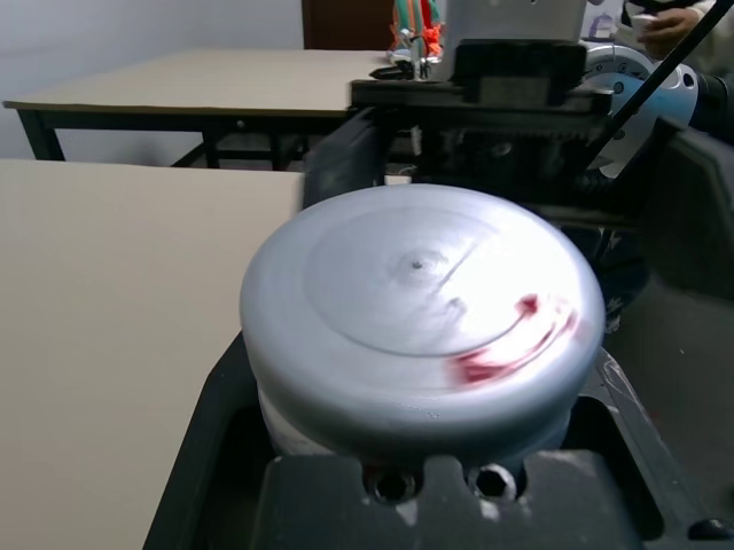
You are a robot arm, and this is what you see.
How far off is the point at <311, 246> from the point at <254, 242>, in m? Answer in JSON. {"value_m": 0.433}
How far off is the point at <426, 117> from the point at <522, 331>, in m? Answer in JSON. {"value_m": 0.109}
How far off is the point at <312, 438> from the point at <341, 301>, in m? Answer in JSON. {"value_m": 0.022}
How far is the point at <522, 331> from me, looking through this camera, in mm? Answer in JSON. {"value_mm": 71}
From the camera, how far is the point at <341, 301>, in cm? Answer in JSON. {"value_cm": 7.7}
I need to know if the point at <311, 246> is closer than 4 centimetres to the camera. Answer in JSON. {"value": false}
